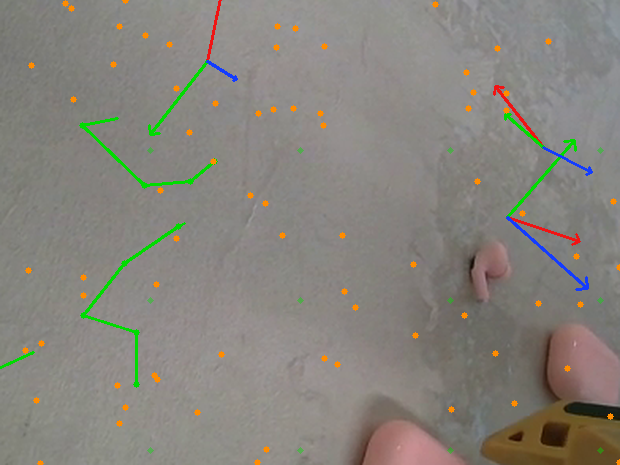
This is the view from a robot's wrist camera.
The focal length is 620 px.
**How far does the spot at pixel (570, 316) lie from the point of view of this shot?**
396 mm.

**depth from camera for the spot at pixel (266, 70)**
249 mm.

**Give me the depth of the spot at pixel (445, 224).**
319 mm.

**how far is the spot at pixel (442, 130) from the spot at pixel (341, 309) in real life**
124 mm.

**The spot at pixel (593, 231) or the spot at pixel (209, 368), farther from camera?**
The spot at pixel (593, 231).

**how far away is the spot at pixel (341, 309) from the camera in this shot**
257 mm.

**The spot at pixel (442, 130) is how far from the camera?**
330 mm.

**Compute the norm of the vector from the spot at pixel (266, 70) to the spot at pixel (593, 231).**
290 mm.

